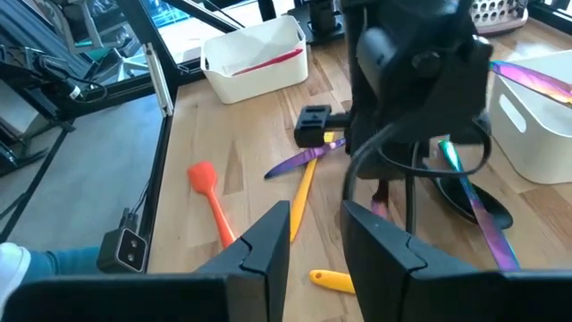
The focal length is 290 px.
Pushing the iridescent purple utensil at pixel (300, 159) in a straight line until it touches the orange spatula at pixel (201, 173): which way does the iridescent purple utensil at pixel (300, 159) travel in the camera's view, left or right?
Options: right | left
left
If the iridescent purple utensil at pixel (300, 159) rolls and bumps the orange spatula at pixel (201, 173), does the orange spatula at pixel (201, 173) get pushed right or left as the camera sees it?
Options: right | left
left
